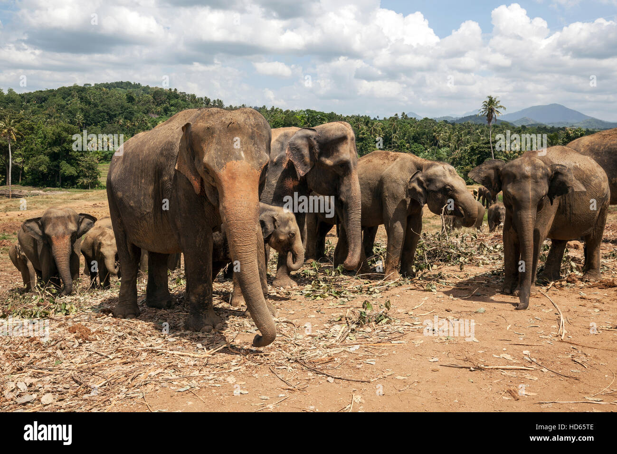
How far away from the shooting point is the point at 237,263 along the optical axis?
5520 millimetres

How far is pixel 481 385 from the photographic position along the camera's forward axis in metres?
5.46

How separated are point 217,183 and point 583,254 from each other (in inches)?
453

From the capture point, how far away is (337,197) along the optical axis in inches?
392

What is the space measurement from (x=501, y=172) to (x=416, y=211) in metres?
2.53

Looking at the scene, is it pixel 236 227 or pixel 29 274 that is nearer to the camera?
pixel 236 227

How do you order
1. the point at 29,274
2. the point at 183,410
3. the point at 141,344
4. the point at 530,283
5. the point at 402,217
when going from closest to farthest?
1. the point at 183,410
2. the point at 141,344
3. the point at 530,283
4. the point at 402,217
5. the point at 29,274

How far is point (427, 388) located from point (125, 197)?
17.0 feet

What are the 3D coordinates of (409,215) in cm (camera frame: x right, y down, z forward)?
(229, -26, 1128)

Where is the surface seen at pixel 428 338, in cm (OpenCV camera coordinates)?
(167, 155, 694)

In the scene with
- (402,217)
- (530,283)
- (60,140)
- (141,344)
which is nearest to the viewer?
(141,344)

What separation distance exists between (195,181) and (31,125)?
6566 centimetres

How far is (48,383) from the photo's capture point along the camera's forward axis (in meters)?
5.61

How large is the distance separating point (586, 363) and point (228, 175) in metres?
4.89

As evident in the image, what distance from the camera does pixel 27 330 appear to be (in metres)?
7.43

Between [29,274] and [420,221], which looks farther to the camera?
[29,274]

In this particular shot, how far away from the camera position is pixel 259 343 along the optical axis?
5.86m

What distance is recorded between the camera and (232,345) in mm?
6453

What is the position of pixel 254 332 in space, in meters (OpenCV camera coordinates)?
(-0.75, 1.47, 6.93)

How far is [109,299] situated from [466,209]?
23.9ft

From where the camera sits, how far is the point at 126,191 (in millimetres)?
7638

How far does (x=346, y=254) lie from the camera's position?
1190cm
